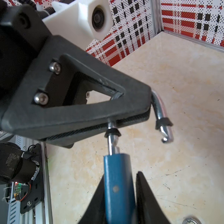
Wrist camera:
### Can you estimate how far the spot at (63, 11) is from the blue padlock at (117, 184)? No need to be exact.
I'd say 133 mm.

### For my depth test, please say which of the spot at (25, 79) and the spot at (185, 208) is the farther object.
The more distant is the spot at (185, 208).

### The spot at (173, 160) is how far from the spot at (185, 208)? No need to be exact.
I get 90 mm.

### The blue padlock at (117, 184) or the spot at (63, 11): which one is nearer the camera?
The blue padlock at (117, 184) is closest.

